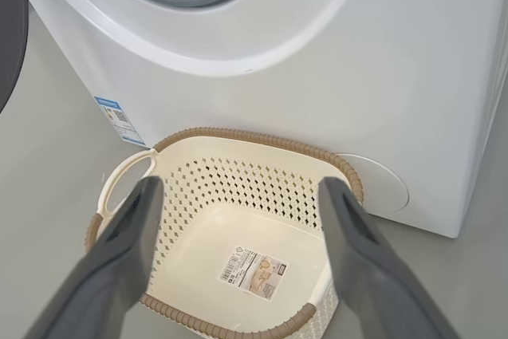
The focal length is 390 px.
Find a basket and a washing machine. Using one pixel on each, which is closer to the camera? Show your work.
Basket: at (240, 275), depth ≈ 48.6 cm
Washing machine: at (332, 44), depth ≈ 33.0 cm
Comparison: 33.0 < 48.6
Answer: washing machine
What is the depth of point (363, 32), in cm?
30.7
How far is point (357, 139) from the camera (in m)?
0.397
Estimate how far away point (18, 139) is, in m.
0.912
